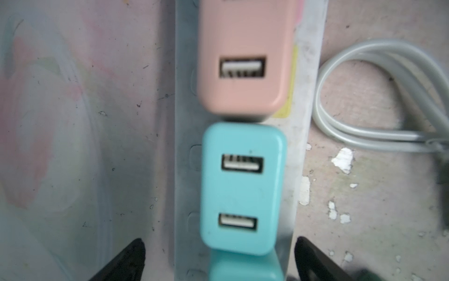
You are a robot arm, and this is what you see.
Question: If the strip and the teal two-port plug near (x=242, y=187) swapped places, would the strip look bigger to the camera afterward?
Answer: Yes.

Question: Which direction should the teal two-port plug near (x=242, y=187) be pushed, away from the camera or toward the camera, so it ends up the same distance from the lens as the strip?
Answer: Away from the camera.

